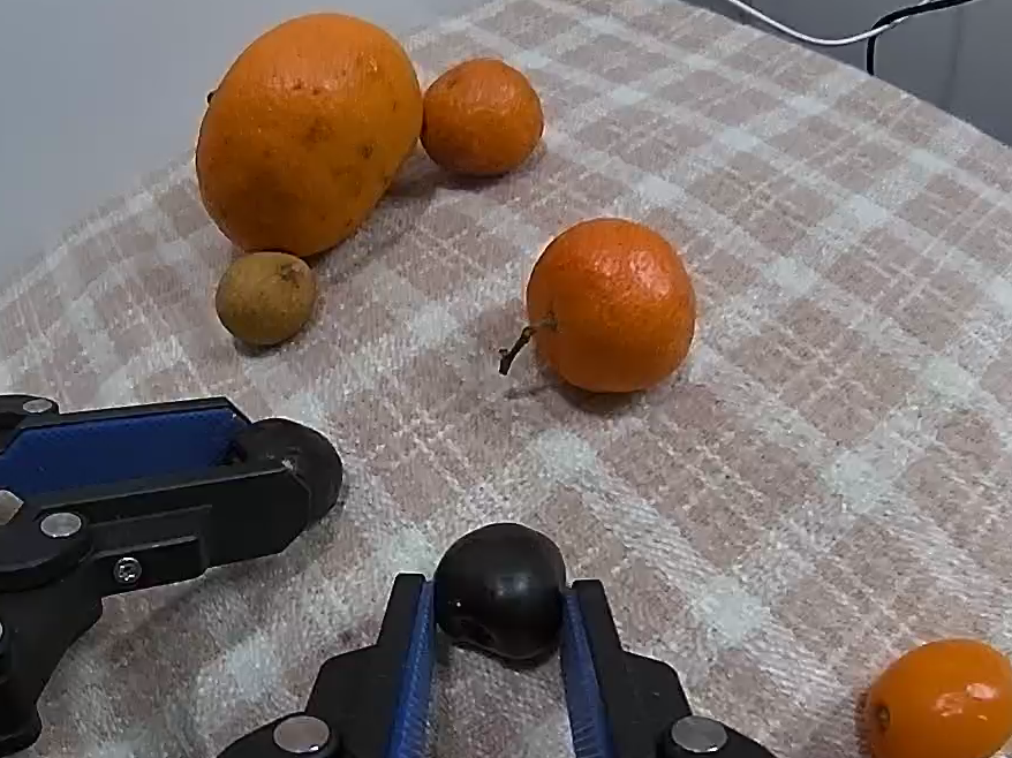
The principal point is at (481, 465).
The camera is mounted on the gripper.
in camera coordinates (x forward, y left, z up), what is the position of the mandarin? use cm. Answer: [13.6, -2.4, 2.3]
in camera coordinates (x forward, y left, z up), what is the position of the kumquat? use cm. Answer: [8.8, -7.0, -4.4]
Please provide the camera-relative position of the longan as an (x, y, z) triple in cm, using the convention x forward, y left, z up. Answer: [17.4, 5.7, 3.2]
